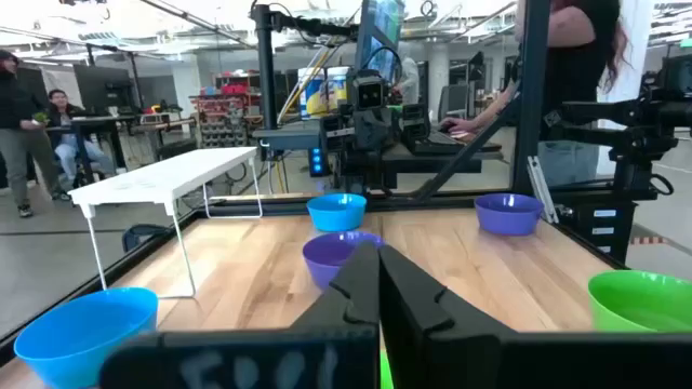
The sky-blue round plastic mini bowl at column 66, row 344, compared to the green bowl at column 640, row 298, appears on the left side in the image.
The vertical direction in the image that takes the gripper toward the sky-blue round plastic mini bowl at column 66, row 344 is down.
